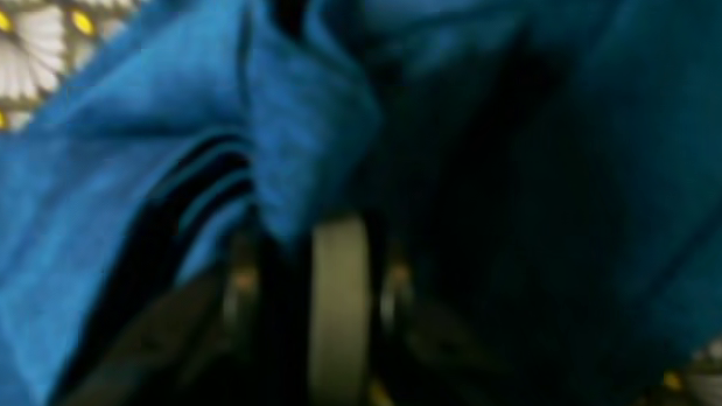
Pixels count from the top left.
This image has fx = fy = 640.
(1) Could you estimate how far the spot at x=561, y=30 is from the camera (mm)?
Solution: 155 mm
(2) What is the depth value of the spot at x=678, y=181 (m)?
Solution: 0.151 m
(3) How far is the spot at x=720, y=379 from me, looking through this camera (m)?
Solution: 0.156 m
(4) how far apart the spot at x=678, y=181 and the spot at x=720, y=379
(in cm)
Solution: 5.0 cm
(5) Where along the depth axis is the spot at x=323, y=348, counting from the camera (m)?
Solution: 0.093 m
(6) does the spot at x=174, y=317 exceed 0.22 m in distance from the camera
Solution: no
